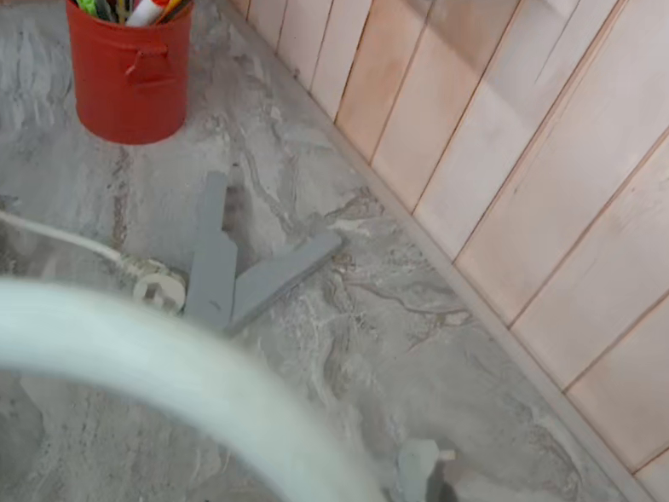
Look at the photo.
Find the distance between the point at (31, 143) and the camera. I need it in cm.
50.7 centimeters

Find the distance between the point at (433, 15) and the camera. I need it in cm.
47.3 centimeters

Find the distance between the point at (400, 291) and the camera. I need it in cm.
49.2 centimeters

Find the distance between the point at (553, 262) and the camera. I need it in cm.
45.9 centimeters

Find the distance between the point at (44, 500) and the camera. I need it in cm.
36.2 centimeters

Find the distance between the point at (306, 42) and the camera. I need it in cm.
62.1 centimeters

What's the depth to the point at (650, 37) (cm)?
33.8 centimeters

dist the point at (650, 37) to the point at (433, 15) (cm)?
19.1 centimeters

